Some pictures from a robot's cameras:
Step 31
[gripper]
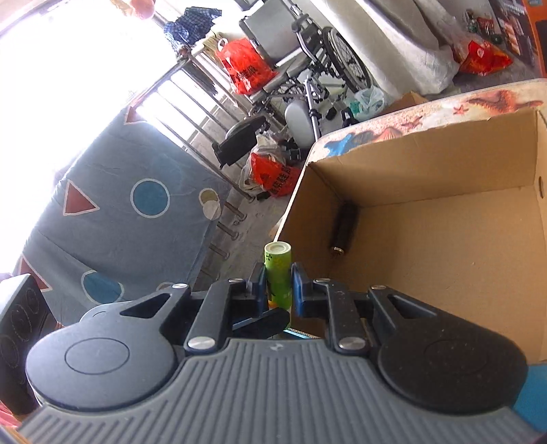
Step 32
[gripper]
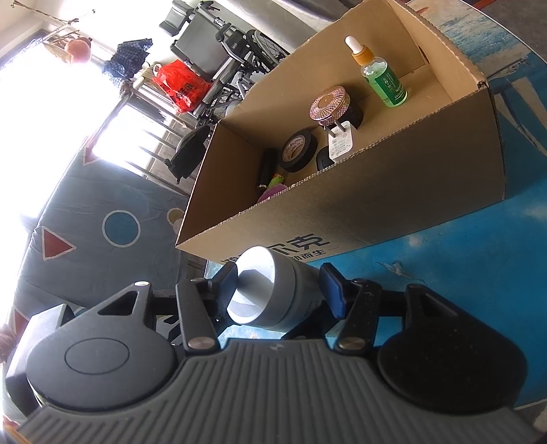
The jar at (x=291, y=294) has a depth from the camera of 128 millimeters.
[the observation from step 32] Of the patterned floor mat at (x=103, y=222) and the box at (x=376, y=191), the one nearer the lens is the box.
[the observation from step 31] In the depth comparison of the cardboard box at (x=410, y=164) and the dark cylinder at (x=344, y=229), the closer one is the cardboard box.
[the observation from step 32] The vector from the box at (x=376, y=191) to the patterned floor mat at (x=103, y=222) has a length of 1444 millimeters.
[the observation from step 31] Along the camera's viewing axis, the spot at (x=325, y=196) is 386 millimeters out.
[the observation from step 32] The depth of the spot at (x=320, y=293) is 138 millimeters.
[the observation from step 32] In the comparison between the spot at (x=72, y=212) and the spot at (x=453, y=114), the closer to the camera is the spot at (x=453, y=114).
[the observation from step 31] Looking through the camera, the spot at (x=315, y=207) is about 372 millimeters away.
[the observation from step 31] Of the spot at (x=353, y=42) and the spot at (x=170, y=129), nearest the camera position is the spot at (x=353, y=42).
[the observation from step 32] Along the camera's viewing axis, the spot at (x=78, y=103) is 1439 millimeters out.
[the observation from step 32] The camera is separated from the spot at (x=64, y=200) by 1040 millimeters.
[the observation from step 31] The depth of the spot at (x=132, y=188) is 1221 millimeters.
